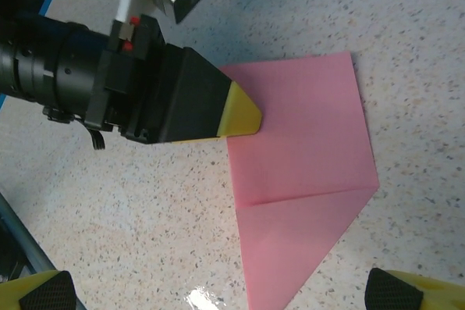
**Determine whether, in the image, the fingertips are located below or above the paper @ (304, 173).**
Below.

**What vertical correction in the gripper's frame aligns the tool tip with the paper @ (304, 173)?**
Down 1.0 inches.

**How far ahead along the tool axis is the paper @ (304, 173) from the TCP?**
About 5.0 inches.

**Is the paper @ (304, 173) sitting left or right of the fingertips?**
Right.

